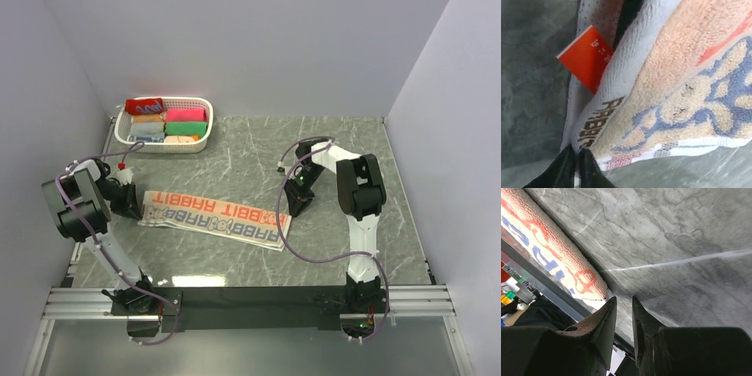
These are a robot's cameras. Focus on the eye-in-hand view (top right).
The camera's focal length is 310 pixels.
Prompt: Across, is the red tag @ (588, 58) bigger than 1.2 inches? Write 1 for yes and 0 for no.
Response: 0

Prompt: How far is the towel @ (716, 46) from the red tag @ (588, 58)? Roughly is fine. Reply in plain English.
Response: A string stretched from the towel @ (716, 46) to the red tag @ (588, 58) would measure 2 inches.

